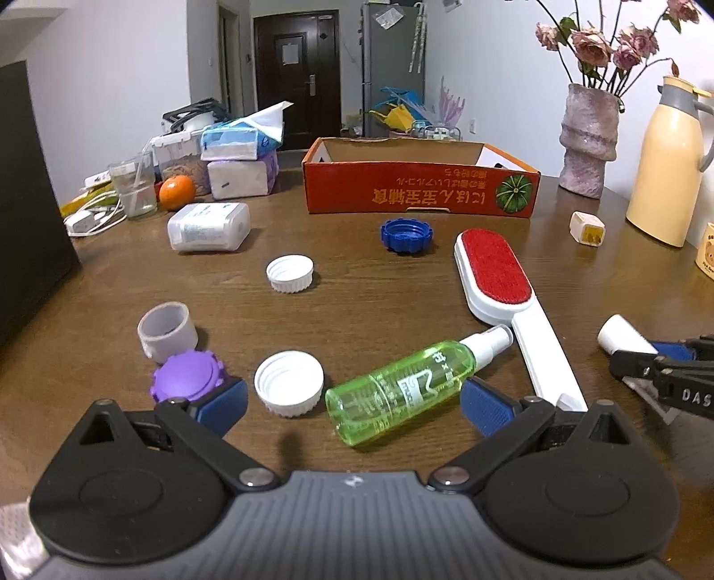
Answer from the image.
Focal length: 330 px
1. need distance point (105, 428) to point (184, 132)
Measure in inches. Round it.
The distance is about 22 in.
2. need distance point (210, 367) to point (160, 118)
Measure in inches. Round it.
The distance is about 114 in.
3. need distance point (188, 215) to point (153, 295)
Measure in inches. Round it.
The distance is about 4 in.
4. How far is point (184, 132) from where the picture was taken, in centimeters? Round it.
The camera is 47 cm from point (184, 132).
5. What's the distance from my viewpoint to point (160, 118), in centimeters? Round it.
Roughly 213 cm.
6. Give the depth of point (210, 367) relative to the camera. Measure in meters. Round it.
Point (210, 367) sits about 0.19 m away.
